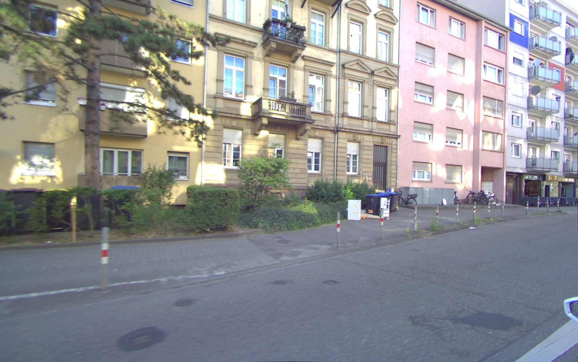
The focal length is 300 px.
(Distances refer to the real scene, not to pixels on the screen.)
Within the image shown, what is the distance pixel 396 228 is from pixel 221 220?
247 inches

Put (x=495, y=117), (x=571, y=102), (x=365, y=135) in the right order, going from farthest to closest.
(x=571, y=102) > (x=495, y=117) > (x=365, y=135)

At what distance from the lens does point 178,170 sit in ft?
49.2

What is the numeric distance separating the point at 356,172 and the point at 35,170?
16.5m

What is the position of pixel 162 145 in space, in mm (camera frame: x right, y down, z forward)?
(-6201, -1756, 14253)

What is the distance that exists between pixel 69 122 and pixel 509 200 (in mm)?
35507

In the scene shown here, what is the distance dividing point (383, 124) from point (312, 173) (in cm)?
648

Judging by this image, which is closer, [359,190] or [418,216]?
[418,216]

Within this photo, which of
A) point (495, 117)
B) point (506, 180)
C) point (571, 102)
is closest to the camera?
point (495, 117)

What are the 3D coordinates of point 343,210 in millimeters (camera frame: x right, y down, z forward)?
(2389, 1197, 13643)

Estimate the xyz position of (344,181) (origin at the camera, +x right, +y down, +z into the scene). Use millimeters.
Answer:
(3151, -98, 17580)

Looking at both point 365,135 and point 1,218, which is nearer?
point 1,218

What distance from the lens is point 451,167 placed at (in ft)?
80.7

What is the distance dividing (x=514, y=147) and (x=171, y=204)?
31855 mm

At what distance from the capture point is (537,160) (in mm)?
28885

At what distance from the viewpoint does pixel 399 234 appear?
969 centimetres

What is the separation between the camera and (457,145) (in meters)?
24.6

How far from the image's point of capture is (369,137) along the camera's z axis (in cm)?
1991

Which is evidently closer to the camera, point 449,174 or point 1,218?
point 1,218

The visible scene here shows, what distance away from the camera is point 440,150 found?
23.7m

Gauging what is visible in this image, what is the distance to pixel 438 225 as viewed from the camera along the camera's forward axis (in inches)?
456

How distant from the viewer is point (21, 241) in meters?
6.53

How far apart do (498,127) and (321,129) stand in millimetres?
18834
